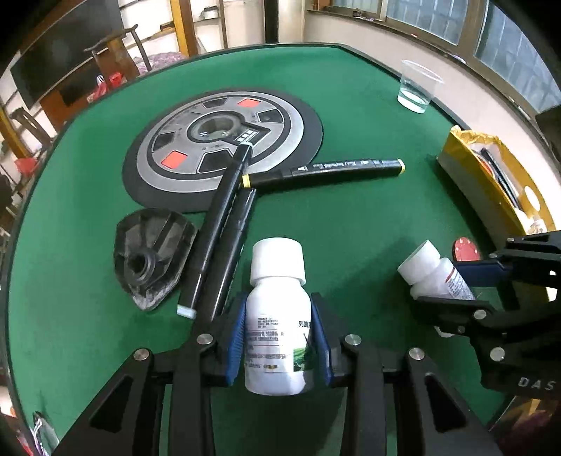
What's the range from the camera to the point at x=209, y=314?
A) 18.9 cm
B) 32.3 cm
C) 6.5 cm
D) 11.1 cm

D

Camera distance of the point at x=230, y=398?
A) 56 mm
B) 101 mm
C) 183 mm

B

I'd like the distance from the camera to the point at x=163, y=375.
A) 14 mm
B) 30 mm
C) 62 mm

C

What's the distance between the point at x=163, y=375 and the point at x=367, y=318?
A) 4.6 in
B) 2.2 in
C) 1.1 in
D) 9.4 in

A

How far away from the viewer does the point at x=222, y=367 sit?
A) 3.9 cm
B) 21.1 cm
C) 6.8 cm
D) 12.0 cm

C

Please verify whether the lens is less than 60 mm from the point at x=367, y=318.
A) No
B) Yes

A

